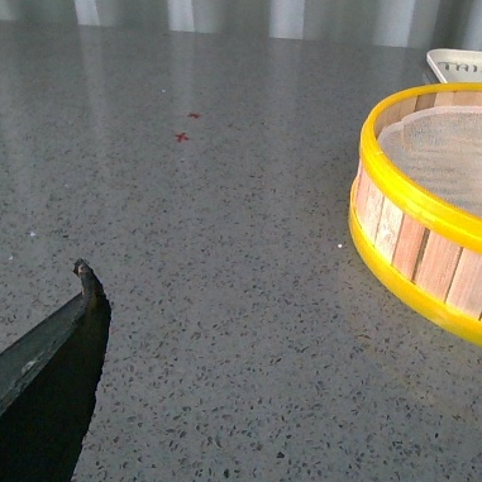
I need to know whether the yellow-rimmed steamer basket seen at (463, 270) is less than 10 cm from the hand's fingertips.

No

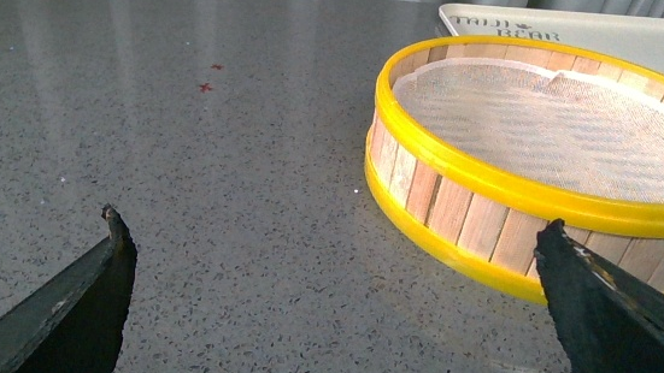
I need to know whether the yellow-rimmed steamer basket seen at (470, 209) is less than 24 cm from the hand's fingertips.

Yes

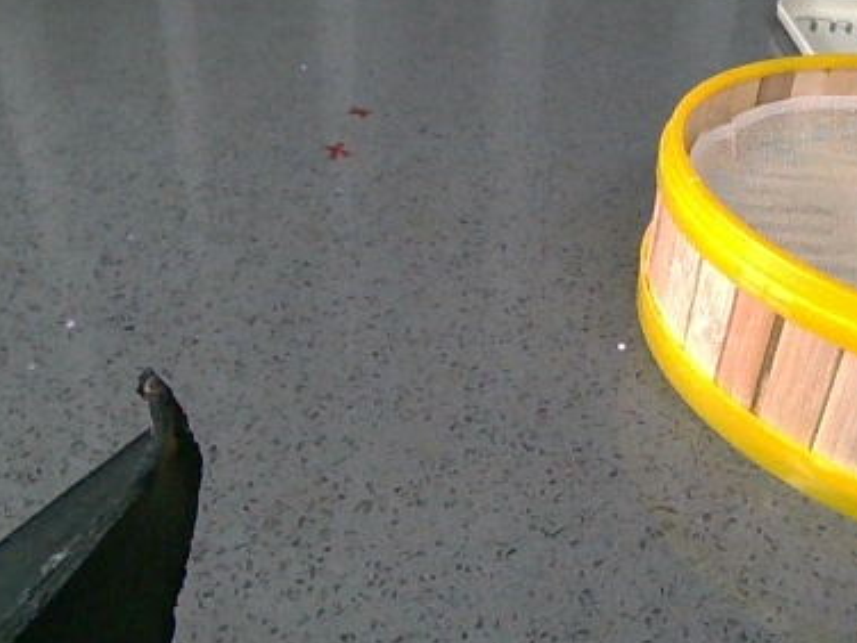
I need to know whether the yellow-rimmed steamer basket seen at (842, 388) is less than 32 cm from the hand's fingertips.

Yes

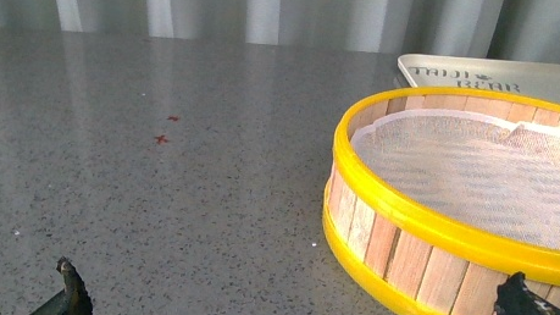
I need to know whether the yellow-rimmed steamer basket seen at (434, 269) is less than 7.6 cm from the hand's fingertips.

No

